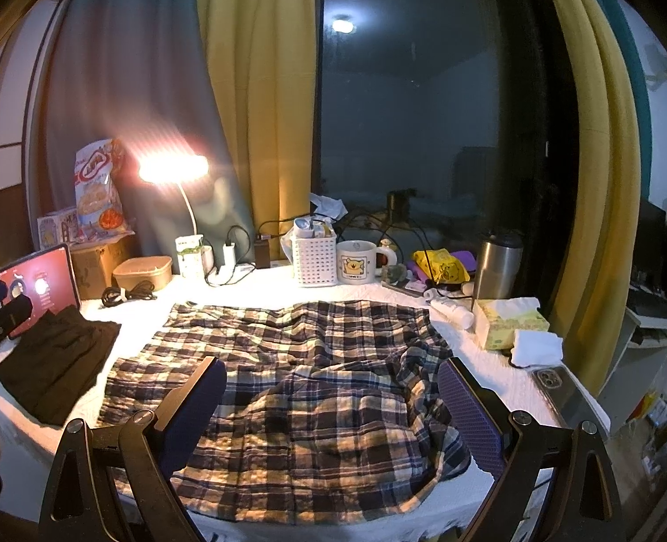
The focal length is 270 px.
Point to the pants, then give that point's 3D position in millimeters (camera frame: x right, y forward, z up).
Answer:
(300, 380), at (-37, 280, -119)

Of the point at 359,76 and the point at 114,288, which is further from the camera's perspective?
the point at 359,76

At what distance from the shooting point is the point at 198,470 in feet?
0.630

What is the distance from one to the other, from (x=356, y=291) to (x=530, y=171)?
77.9 cm

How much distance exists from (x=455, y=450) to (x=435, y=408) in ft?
0.170

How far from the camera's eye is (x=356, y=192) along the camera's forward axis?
28.18 inches

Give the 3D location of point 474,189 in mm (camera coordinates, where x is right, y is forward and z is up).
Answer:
(481, 816, 285)

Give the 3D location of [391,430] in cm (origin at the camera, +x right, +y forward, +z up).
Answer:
(5.4, 21.8, -14.7)

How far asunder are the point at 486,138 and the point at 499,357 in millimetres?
788

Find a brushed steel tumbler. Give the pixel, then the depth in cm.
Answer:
(496,265), 41.9 cm

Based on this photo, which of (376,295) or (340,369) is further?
(376,295)

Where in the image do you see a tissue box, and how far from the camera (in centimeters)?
(509, 324), 34.9 centimeters

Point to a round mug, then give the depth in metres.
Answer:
(357, 265), 0.609 metres

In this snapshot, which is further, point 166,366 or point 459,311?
point 459,311

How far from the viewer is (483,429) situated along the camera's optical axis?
0.064 m

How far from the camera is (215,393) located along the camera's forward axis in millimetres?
89

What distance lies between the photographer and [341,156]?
26.33 inches

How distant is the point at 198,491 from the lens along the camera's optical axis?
0.169m

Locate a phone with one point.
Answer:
(556,386)

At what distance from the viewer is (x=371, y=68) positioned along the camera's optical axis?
0.594 metres

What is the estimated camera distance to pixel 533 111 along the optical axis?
2.101 feet

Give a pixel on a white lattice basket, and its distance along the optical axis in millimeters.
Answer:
(315, 260), 593 millimeters
